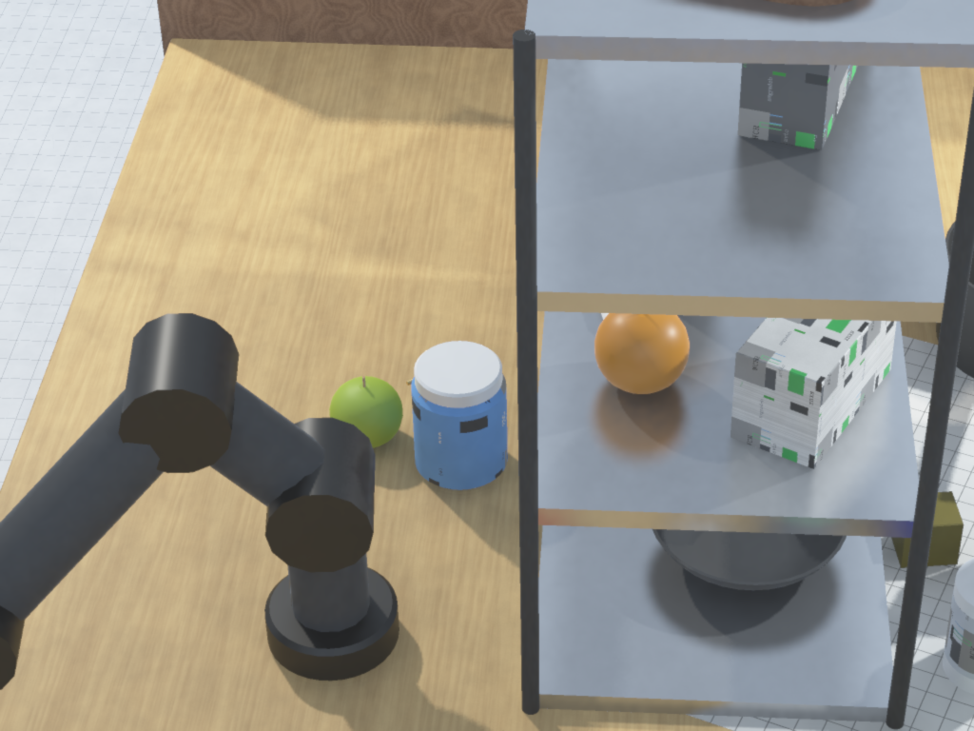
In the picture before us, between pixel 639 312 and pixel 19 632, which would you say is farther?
pixel 19 632

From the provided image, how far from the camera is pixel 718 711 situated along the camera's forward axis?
1691 millimetres

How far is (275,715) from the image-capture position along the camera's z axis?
67.02 inches

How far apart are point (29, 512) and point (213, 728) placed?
23.1 cm

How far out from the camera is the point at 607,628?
5.720 ft

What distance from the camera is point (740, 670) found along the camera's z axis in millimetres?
1707

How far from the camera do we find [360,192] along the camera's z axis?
223.4 cm

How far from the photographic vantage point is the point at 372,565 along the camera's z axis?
1825mm

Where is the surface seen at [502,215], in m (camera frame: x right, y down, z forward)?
(0.015, -0.147, 2.199)

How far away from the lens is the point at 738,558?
1795 millimetres

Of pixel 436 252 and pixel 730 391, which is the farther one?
pixel 436 252

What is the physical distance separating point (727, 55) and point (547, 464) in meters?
0.389

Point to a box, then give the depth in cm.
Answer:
(807, 383), 155.4 cm

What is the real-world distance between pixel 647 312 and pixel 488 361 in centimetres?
41.6

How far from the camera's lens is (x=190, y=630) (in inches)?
69.79

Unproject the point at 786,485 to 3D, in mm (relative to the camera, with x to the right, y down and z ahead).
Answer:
(211, 85, 1585)

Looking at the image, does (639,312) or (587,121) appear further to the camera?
(587,121)

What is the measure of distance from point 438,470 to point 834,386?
1.384ft
